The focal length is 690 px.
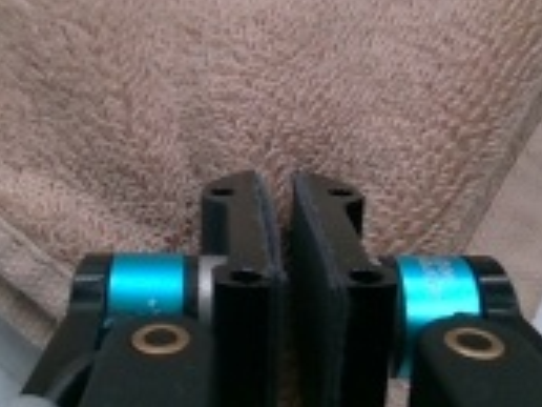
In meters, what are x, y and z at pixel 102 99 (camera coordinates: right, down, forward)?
(-0.028, -0.017, 0.111)

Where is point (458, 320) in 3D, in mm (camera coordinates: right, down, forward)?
(20, 13, 76)

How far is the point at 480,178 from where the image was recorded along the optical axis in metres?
0.12

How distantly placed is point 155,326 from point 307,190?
0.117 feet

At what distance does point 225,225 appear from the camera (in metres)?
0.09

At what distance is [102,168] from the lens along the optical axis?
104 millimetres

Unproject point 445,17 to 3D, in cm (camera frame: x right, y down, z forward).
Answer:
(3.4, -3.6, 13.6)

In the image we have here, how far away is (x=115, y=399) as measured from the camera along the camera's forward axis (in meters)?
0.06

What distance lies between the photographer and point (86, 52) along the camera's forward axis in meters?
0.12

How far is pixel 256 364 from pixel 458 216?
0.157 ft

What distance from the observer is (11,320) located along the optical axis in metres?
0.10

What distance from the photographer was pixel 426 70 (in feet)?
0.42

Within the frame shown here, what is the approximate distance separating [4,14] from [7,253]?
4.9cm

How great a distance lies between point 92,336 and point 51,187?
1.28 inches

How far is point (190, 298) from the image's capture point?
3.12 inches

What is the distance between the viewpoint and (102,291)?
79 millimetres

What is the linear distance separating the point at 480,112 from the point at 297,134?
0.03 meters

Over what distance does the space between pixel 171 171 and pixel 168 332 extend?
3.9 cm
